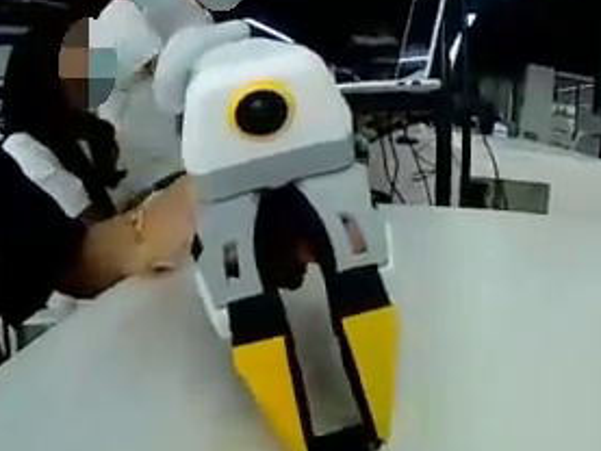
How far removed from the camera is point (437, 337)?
244mm

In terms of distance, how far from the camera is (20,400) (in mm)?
203

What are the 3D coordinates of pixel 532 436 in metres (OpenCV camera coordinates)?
(0.093, 0.084, 0.152)

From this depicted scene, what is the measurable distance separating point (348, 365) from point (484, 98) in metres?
5.59

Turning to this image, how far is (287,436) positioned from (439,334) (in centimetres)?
12.9

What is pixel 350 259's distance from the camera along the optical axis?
187 millimetres

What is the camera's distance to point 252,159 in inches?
7.52

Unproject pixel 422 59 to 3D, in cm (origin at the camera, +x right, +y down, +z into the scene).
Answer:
(21.4, -32.4, 80.6)

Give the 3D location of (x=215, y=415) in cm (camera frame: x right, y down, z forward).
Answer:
(-4.0, 8.1, 18.6)

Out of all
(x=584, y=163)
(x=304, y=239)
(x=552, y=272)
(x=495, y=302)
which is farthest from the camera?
(x=584, y=163)

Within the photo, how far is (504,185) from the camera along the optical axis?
6.455ft

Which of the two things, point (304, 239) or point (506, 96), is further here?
point (506, 96)

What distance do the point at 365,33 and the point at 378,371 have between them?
497.7 cm

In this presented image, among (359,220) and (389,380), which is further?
(359,220)

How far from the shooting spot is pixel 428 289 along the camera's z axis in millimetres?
316

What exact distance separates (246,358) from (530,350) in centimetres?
15.9

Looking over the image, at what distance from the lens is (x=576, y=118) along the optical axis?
463.7 centimetres

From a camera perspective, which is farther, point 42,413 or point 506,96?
point 506,96

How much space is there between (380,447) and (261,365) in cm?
5.5

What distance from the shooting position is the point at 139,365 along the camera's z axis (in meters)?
0.23

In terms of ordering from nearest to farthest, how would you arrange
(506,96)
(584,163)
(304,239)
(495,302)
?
1. (304,239)
2. (495,302)
3. (584,163)
4. (506,96)

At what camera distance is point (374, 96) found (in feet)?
2.70

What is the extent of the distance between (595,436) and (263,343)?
14.4cm
